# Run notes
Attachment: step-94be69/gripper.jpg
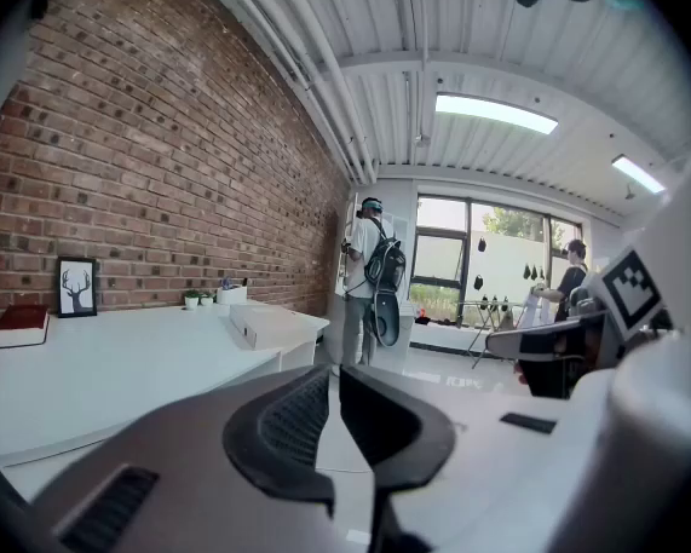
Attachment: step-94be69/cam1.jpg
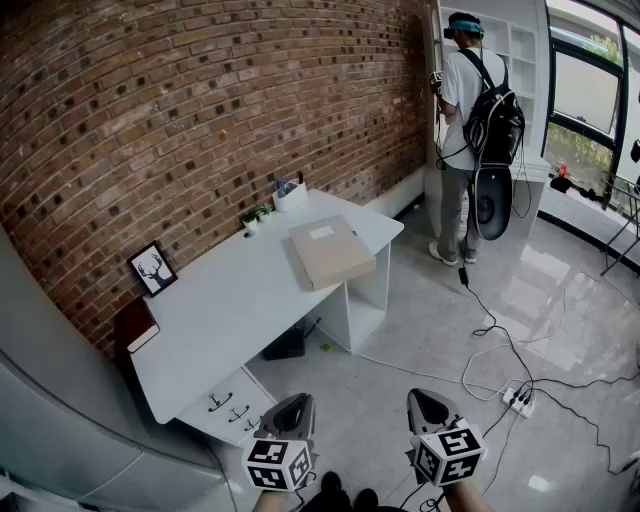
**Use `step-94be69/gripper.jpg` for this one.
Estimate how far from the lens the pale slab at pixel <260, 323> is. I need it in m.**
0.56 m or so.

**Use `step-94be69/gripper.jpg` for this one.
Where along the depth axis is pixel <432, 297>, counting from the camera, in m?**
Depth: 3.05 m.

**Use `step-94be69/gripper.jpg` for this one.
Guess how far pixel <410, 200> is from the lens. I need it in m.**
Around 2.83 m.

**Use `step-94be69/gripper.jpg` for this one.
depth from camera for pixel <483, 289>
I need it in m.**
I'd estimate 2.86 m.

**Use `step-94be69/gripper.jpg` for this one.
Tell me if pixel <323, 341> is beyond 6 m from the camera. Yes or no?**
no

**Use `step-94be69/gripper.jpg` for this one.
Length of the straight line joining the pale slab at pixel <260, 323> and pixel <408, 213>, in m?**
The distance is about 2.88 m.

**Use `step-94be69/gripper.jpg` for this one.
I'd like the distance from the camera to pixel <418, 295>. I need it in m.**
I'd estimate 3.10 m.

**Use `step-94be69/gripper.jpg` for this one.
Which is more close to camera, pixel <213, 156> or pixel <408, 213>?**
Pixel <213, 156>, by the look of it.

